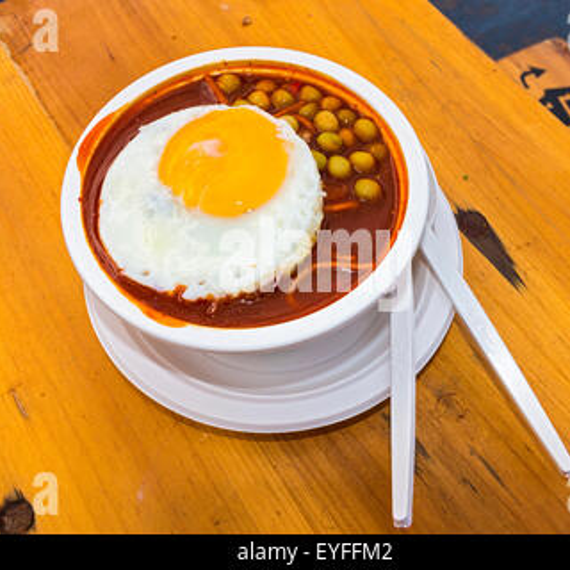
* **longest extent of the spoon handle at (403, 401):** 11cm.
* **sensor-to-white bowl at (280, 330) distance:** 34cm.
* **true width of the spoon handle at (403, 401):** 1cm.
